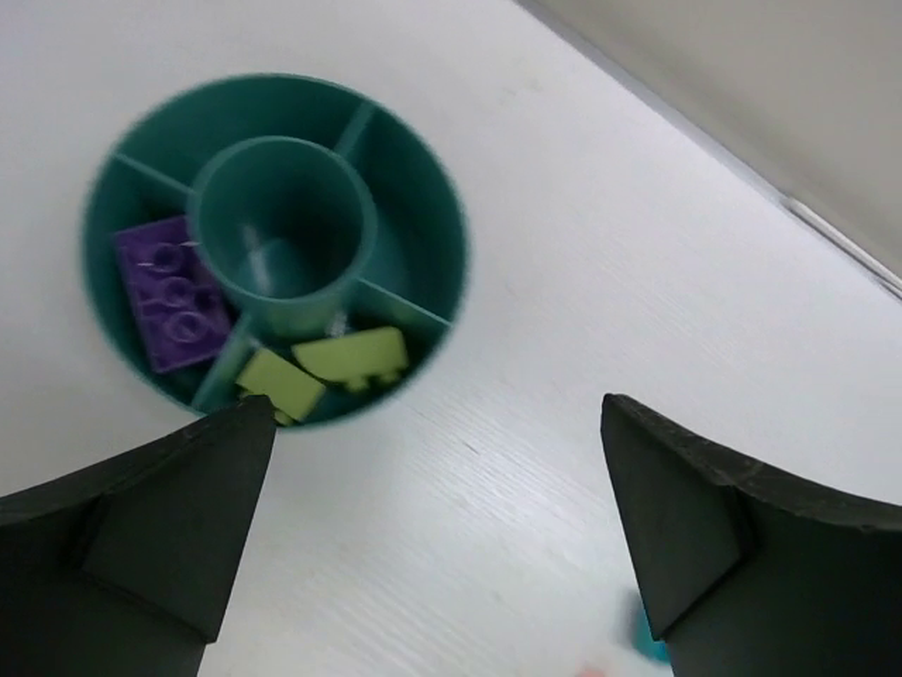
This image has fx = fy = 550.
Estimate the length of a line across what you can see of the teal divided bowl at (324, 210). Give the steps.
True size: about 14.8 cm
Edges: (85, 220), (465, 276)
Apparent size = sqrt((465 - 85)^2 + (276 - 220)^2) = 384 px
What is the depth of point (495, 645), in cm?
29.8
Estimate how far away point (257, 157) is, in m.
0.20
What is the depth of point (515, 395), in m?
0.33
